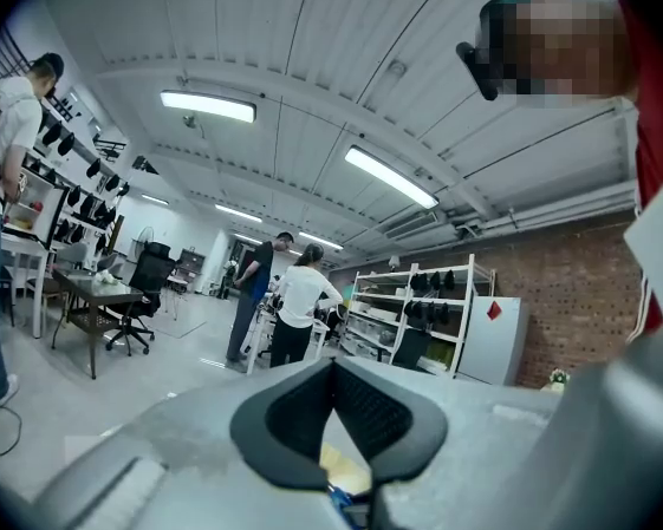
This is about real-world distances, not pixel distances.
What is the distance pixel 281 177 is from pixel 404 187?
78.73 inches

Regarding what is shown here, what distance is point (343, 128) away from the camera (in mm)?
1602

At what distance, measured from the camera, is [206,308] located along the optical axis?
343.0 centimetres

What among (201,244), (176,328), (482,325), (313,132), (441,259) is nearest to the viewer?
(482,325)

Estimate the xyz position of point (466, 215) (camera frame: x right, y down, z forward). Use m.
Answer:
(1.910, -0.698, 2.138)

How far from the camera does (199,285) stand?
160.77 inches

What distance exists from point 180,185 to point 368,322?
207.31 inches

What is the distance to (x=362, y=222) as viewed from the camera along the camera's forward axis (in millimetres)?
3274

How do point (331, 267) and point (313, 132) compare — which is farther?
point (331, 267)

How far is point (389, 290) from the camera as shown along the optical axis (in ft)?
12.224

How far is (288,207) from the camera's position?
143.52 inches

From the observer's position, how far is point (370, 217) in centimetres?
331.3

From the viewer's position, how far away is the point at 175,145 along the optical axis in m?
2.131

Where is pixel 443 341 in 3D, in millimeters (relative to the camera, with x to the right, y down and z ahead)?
(1368, 934, 1873)

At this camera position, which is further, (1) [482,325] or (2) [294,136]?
(2) [294,136]

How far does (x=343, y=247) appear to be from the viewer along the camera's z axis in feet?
13.764

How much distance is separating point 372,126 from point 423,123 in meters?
0.500

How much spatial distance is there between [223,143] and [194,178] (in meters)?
1.775

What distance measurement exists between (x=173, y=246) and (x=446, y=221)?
19.411 ft

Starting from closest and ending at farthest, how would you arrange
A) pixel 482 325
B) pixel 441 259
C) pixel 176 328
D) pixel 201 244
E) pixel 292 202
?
pixel 482 325 < pixel 176 328 < pixel 441 259 < pixel 292 202 < pixel 201 244

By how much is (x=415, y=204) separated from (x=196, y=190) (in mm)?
4936

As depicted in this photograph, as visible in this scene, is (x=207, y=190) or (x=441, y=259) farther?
(x=207, y=190)

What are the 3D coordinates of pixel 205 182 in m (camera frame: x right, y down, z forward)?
(-2.773, -1.831, 3.186)
